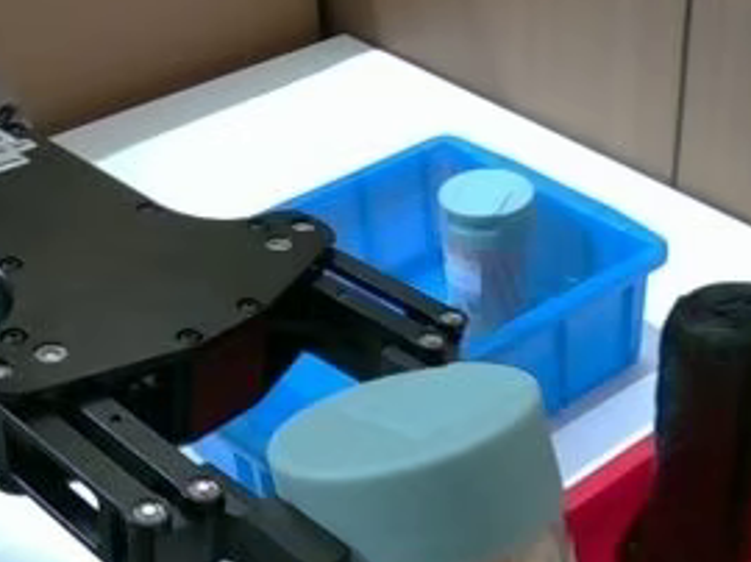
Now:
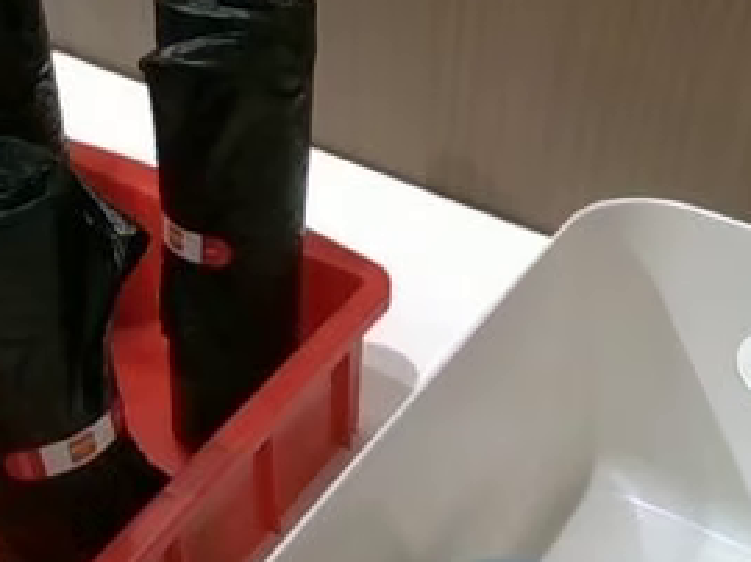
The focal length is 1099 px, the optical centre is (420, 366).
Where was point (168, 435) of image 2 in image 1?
out of view
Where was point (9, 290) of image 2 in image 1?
out of view
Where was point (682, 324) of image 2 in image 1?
out of view
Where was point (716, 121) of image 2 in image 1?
out of view
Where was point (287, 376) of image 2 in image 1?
out of view
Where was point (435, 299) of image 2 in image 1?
out of view
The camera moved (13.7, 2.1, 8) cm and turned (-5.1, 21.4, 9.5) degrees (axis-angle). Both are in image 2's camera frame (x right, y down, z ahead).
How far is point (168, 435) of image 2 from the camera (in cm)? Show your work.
In image 1: out of view, so can't triangulate
Depth ≈ 40.1 cm
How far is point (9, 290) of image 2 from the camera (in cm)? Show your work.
In image 1: out of view, so can't triangulate
Depth ≈ 24.5 cm
